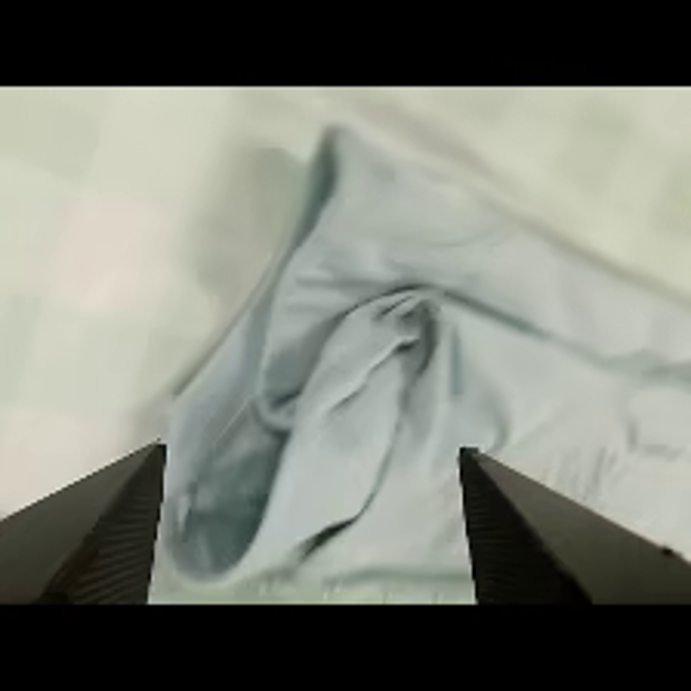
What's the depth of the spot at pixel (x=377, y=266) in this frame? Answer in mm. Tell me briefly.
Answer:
About 319 mm.
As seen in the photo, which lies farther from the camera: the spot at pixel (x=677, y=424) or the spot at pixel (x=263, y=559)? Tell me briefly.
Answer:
the spot at pixel (x=677, y=424)
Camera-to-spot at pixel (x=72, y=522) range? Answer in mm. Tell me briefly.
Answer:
Close to 88 mm.
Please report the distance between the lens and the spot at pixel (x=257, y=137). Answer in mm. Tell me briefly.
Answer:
275 mm.
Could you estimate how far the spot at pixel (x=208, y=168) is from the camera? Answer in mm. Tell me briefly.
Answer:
Maybe 270 mm.
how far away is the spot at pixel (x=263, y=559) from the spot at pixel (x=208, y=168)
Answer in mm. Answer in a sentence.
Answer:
The distance is about 176 mm.
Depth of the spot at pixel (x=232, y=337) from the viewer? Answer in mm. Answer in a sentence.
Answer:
The depth is 299 mm.
